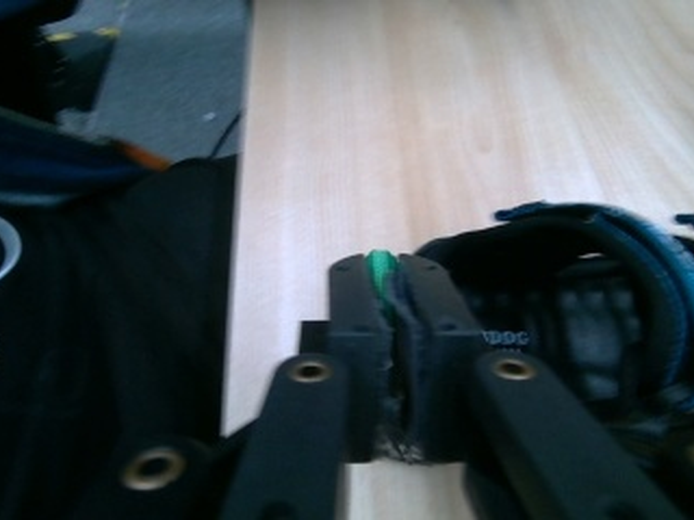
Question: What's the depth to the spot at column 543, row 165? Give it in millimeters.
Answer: I'd say 232 millimeters.

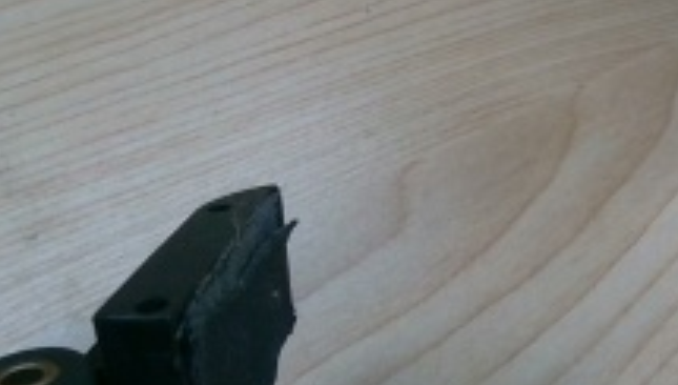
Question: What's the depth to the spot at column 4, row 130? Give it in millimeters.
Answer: I'd say 147 millimeters.

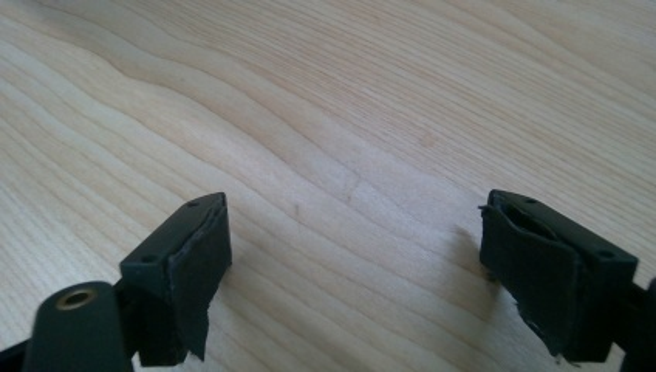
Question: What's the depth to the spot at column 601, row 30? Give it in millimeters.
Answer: I'd say 148 millimeters.

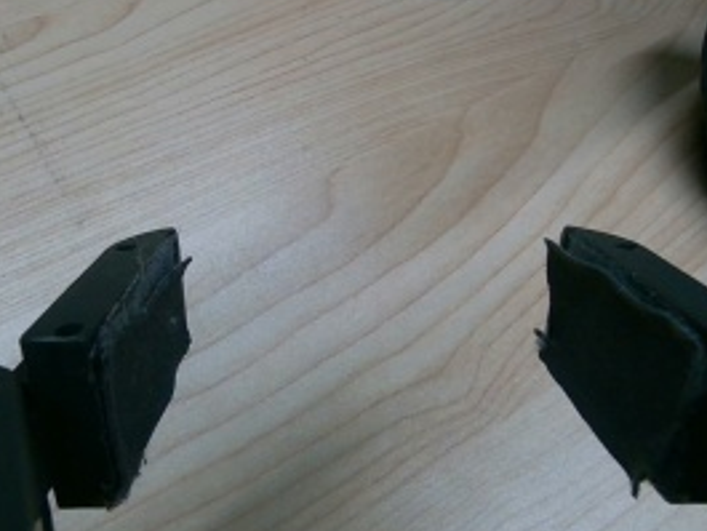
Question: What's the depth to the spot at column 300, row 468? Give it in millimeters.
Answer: I'd say 135 millimeters.

